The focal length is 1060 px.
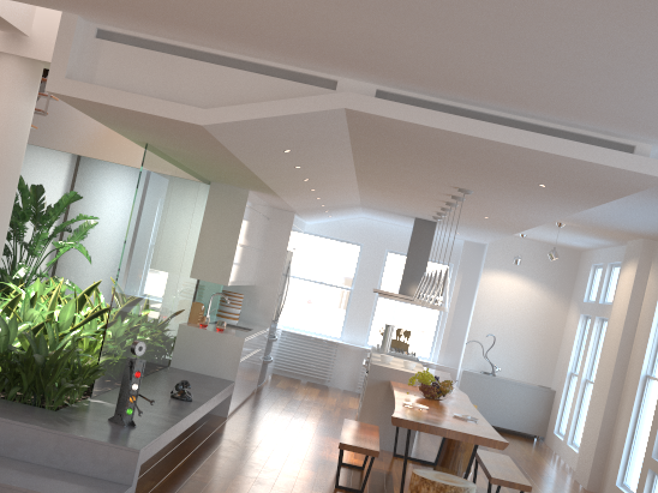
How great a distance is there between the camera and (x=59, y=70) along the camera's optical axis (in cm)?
584

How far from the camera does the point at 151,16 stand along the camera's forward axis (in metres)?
5.42

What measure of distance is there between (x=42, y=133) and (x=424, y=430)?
573cm

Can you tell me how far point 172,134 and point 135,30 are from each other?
937 mm

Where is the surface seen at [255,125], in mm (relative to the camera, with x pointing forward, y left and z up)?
(6007, 413, 678)

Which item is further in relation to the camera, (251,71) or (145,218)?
(145,218)

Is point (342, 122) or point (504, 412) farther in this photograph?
point (504, 412)

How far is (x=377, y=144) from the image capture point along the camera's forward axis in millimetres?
6977

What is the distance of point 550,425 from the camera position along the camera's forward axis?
47.2ft

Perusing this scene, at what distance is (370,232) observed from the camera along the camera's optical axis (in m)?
15.7

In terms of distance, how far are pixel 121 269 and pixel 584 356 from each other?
732 centimetres

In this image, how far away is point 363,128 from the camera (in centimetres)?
641

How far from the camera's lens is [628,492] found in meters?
10.1

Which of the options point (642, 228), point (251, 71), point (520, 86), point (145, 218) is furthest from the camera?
point (642, 228)

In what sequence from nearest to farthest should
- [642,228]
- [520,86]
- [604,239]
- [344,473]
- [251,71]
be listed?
[520,86] → [251,71] → [344,473] → [642,228] → [604,239]

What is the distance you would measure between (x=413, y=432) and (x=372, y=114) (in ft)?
18.4

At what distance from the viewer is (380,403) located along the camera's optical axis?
1074cm

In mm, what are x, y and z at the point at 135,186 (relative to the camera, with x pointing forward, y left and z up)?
(11360, 2057, 634)

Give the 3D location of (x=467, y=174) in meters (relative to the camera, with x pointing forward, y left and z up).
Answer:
(7.49, -0.97, 0.50)

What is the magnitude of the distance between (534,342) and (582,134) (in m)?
9.44

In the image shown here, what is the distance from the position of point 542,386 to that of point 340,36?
1064 cm

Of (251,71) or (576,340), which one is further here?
(576,340)

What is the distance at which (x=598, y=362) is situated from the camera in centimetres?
1239
